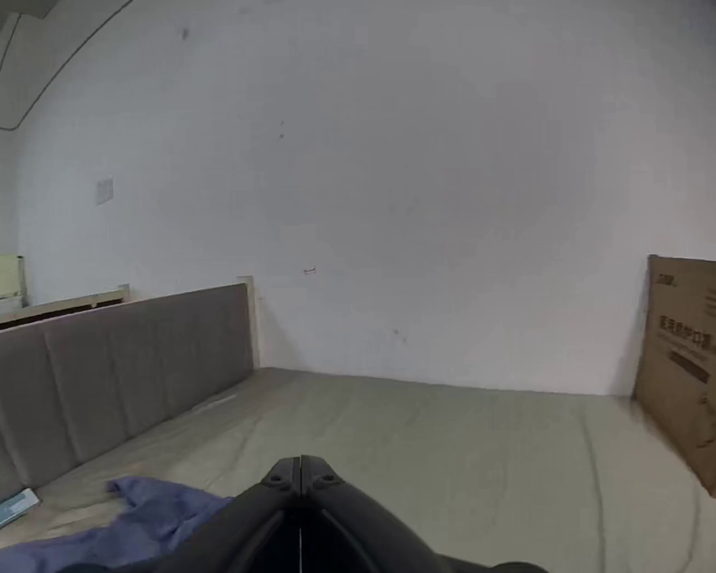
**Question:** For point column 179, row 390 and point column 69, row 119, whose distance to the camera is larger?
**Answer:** point column 69, row 119

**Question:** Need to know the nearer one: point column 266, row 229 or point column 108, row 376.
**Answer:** point column 108, row 376

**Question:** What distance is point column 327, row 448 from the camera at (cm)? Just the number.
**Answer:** 64.5

